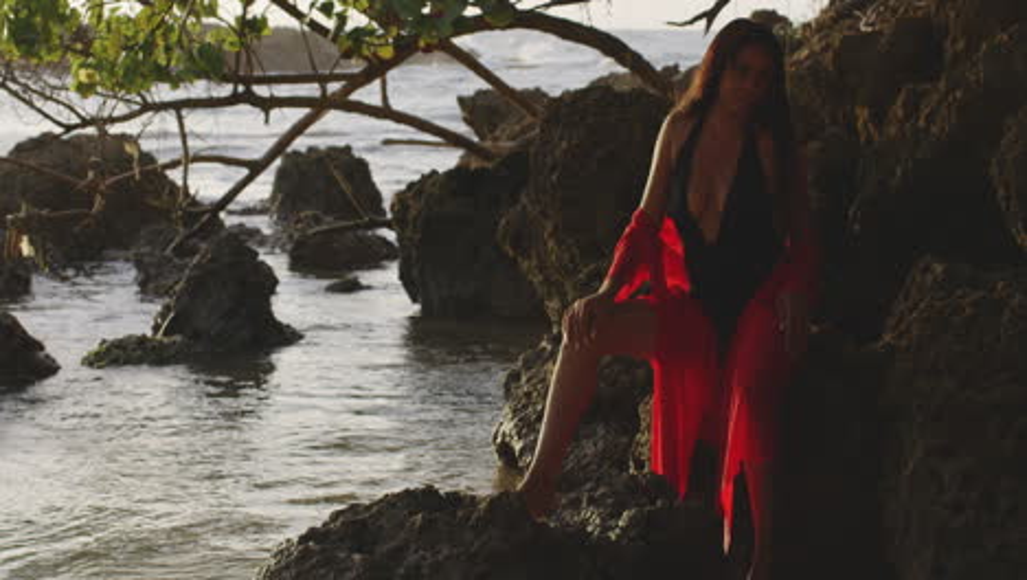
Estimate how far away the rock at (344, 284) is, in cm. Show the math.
Opposite edges: (325, 291), (369, 285)
Real size ≈ 39.7 cm
Size in the image = √((369 - 325)² + (291 - 285)²) = 44 px
Focal length ≈ 1550 px
Depth = focal length × real size / size in the image = 1550 × 39.7 / 44 = 1398.5 cm
